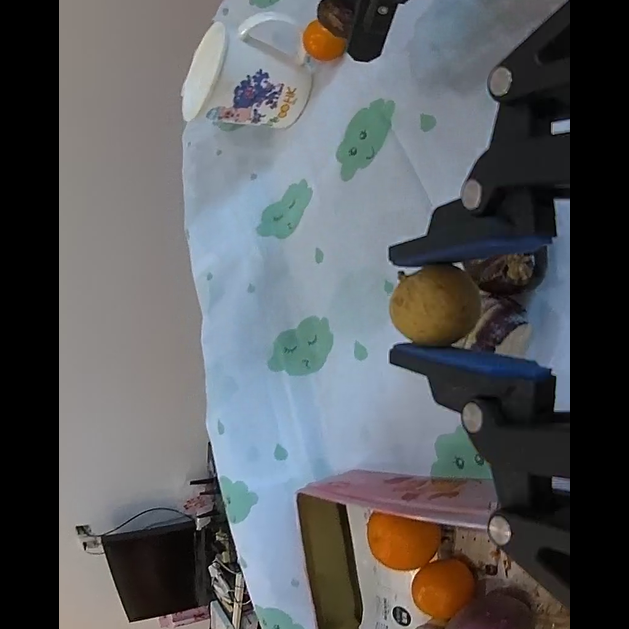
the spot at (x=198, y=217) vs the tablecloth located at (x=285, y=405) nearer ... the tablecloth located at (x=285, y=405)
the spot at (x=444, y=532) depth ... 7.5 inches
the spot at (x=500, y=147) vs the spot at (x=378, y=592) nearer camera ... the spot at (x=500, y=147)
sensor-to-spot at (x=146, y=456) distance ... 53.5 inches
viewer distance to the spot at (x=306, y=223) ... 12.1 inches
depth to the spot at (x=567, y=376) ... 5.6 inches
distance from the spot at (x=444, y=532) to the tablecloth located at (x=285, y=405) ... 6.4 inches
